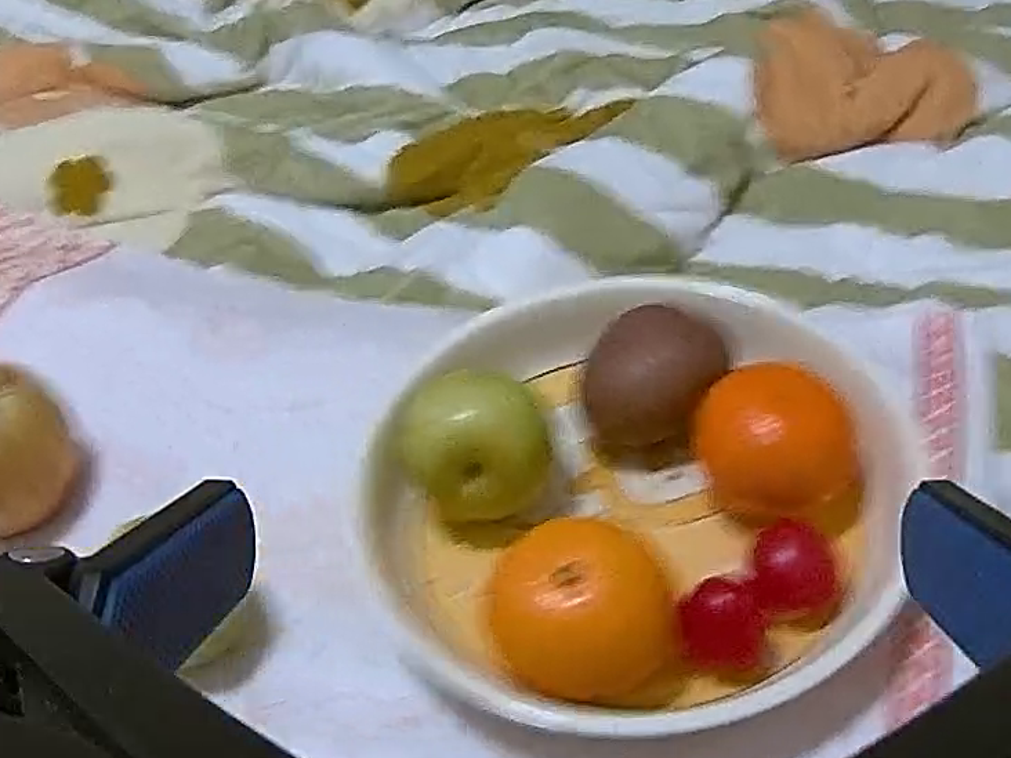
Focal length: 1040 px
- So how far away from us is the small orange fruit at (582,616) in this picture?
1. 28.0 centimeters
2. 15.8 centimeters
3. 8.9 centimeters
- 1. 28.0 centimeters
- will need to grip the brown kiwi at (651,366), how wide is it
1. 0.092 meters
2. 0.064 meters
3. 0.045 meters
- 3. 0.045 meters
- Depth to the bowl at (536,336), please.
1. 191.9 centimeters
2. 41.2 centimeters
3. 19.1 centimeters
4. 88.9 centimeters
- 2. 41.2 centimeters
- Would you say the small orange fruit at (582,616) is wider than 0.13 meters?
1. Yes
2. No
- 2. No
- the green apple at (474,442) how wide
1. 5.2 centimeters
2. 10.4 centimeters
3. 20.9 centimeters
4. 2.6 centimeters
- 1. 5.2 centimeters
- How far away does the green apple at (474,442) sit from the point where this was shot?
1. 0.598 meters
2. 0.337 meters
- 2. 0.337 meters
